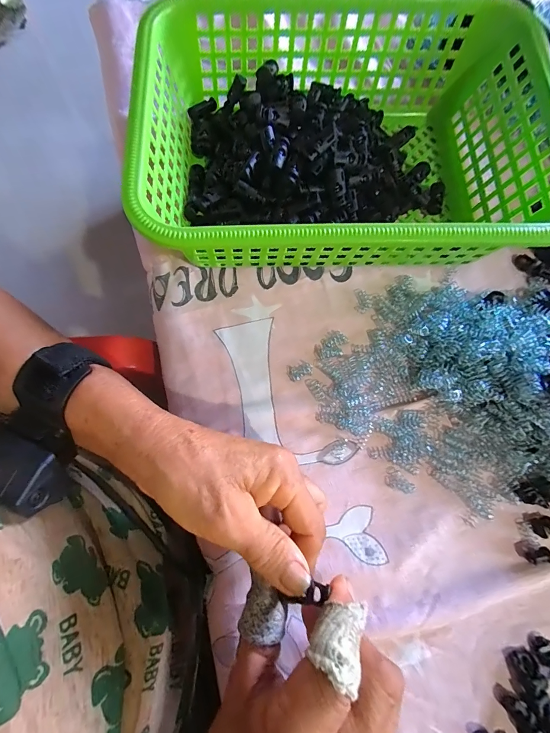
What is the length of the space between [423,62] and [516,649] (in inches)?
17.76

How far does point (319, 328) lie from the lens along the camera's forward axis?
0.906ft

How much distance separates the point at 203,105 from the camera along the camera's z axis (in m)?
0.293

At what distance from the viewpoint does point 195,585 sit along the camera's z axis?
28.2 cm

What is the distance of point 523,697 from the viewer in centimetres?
22.3

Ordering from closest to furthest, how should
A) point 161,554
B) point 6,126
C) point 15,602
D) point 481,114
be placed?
point 15,602, point 161,554, point 481,114, point 6,126

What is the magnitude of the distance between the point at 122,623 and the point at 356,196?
0.345 metres

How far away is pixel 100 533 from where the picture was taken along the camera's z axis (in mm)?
214

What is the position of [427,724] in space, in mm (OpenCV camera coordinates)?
(91, 220, 216)

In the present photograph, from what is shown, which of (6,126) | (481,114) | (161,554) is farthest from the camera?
(6,126)

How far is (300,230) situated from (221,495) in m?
0.158

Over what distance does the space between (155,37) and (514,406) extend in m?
0.373

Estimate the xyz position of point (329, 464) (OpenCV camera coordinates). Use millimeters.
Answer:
(37, 72, 249)

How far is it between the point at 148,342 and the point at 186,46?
0.238 meters

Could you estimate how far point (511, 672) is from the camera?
0.741 feet

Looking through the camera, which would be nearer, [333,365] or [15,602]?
[15,602]

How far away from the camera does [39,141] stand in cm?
99.5

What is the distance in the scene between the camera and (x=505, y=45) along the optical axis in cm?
28.4

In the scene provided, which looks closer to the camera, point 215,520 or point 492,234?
point 215,520

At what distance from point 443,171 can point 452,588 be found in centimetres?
34.0

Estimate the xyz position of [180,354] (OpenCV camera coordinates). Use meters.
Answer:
(-0.076, -0.010, 0.257)

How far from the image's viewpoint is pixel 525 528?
0.821 ft

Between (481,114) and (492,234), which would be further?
(481,114)
